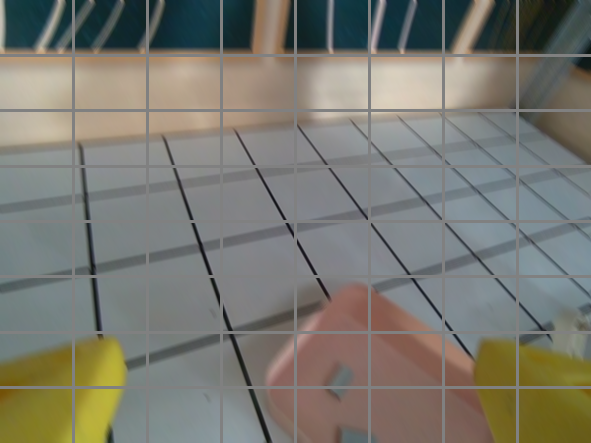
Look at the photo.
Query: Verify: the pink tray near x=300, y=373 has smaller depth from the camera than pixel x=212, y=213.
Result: Yes
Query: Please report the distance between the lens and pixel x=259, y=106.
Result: 20.5 inches
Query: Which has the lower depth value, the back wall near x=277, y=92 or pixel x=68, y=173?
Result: Pixel x=68, y=173
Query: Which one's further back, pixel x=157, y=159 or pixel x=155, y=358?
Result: Pixel x=157, y=159
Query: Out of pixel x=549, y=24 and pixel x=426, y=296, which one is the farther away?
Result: Pixel x=549, y=24
